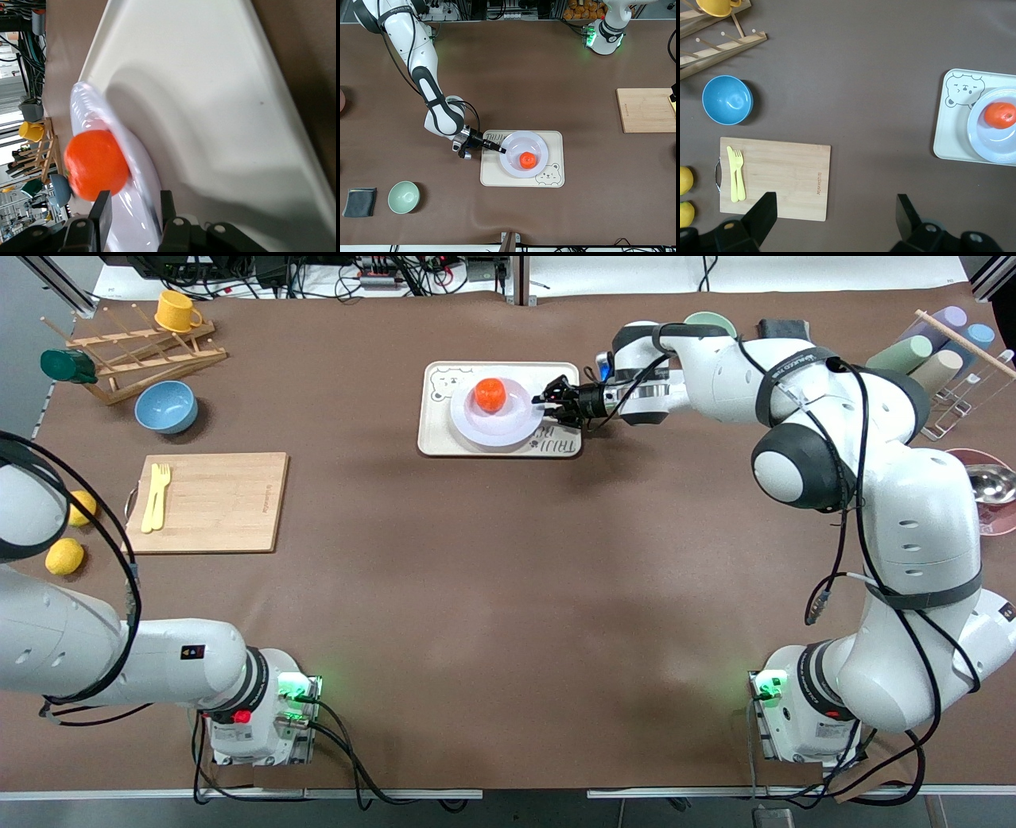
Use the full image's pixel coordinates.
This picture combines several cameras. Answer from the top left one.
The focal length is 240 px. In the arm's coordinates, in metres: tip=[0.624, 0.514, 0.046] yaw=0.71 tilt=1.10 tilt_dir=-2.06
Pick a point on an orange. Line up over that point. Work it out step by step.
Orange: pixel (95, 163)
Spot straight below the gripper: (179, 183)
Gap right in the image ~ -0.047 m
Gap up in the image ~ 0.006 m
Image right, in the arm's axes = (cos(yaw), sin(yaw)) = (cos(0.71), sin(0.71)) = (0.758, 0.652)
Image up, in the arm's axes = (-sin(yaw), cos(yaw)) = (-0.652, 0.758)
Move = gap right * image right + gap up * image up = -0.047 * (0.758, 0.652) + 0.006 * (-0.652, 0.758) = (-0.040, -0.026) m
Goal = tip + move = (0.624, 0.514) + (-0.040, -0.026) = (0.584, 0.488) m
Distance to move = sqrt((-0.040)**2 + (-0.026)**2) = 0.048 m
Lined up before moving (within 0.02 m)? 0.048 >= 0.02, so no
